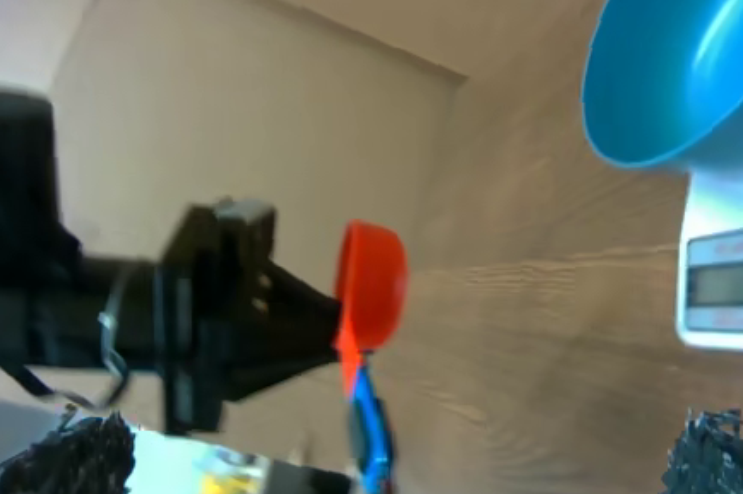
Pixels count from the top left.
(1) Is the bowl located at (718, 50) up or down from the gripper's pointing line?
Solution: up
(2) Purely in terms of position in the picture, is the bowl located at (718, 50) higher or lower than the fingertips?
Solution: higher
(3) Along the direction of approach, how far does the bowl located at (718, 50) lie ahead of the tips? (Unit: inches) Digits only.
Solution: 10.7
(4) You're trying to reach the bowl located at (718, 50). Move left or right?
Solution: right
